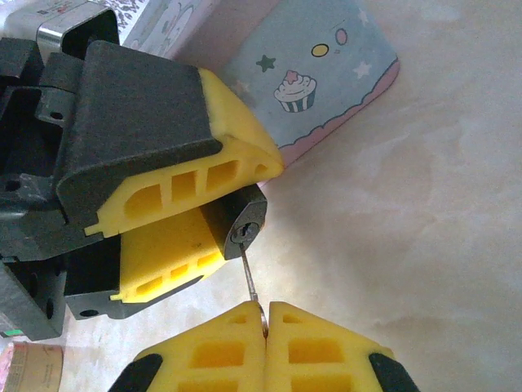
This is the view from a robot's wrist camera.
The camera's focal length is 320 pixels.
Query: Hey, which is nearer the camera, the point at column 378, row 354 or the beige marbled tabletop at column 424, row 245?
Result: the point at column 378, row 354
Query: How far back from the lens is the point at column 345, row 109?
Result: 13.5 cm
Query: camera to the point at column 50, row 157 distance pls
Result: 8.2 cm
Query: How far apart, point to point, are the padlock at column 243, row 229 and the pale blue tin at column 326, row 74?
Result: 6.6 cm
Query: Would you say the pale blue tin at column 326, row 74 lies more than 7 cm from where the camera is?
Result: yep
Query: What's the depth of the point at column 238, row 162 in this frame?
Result: 9.5 cm
Query: Which is the far one, the point at column 263, row 280 or the point at column 314, row 48?
Result: the point at column 263, row 280
